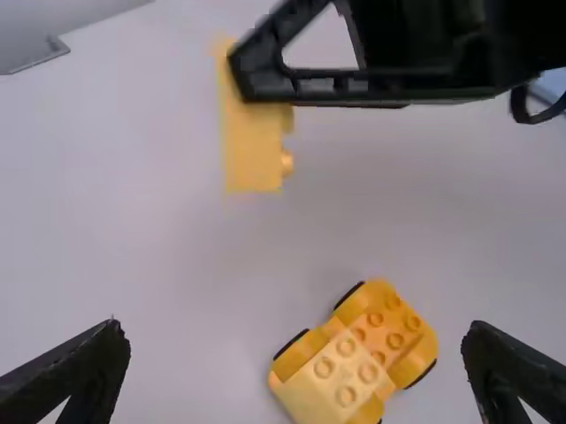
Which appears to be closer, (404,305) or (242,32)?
(404,305)

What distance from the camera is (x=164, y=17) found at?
0.388 metres

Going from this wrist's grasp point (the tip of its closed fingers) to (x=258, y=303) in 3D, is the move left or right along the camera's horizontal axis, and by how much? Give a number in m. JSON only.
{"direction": "left", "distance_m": 0.021}

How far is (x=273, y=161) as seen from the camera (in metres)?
0.120

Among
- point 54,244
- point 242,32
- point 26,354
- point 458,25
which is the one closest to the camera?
point 458,25

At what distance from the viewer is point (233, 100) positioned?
11.1cm

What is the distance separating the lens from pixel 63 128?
285mm

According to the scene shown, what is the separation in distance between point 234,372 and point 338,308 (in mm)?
72

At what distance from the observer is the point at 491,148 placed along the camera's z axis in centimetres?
33.0

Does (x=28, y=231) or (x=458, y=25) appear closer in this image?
(x=458, y=25)

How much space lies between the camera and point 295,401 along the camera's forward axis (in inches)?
6.79

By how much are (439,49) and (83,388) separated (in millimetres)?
135

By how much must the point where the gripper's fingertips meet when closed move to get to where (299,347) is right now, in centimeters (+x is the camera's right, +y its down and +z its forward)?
(0.4, 3.5, 8.7)

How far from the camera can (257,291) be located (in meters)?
0.230

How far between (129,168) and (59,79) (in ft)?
0.434

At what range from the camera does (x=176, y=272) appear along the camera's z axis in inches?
9.09

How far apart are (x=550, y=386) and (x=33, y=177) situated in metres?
0.316

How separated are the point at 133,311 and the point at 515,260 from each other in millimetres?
278

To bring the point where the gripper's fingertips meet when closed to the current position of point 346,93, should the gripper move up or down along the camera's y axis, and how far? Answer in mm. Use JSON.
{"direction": "up", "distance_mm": 73}

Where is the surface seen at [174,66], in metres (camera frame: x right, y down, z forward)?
(-0.116, -0.149, 0.344)

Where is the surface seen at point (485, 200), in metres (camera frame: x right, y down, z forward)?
(0.168, -0.012, 0.294)

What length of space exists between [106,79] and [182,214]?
17.3cm

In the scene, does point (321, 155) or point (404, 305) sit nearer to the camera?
point (404, 305)

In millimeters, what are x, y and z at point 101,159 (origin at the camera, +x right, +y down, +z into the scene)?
(-151, -45, 273)

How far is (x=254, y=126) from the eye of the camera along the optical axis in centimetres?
11.5

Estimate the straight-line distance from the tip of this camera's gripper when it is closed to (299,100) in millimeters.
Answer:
72

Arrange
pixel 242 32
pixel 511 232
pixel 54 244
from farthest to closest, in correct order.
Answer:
pixel 242 32
pixel 511 232
pixel 54 244
